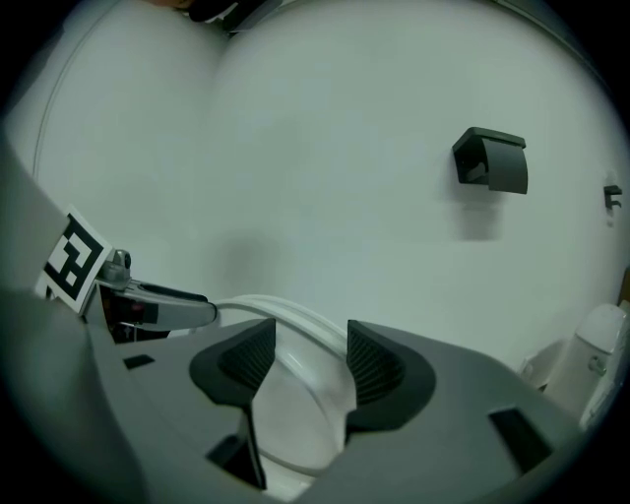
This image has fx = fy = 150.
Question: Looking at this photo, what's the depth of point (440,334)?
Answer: 31.7cm

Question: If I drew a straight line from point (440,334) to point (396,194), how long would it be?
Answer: 41.5cm

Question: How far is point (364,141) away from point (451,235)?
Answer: 33.0cm

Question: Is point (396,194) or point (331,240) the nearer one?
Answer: point (396,194)

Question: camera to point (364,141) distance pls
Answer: 33.4cm

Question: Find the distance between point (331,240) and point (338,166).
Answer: 20.4cm

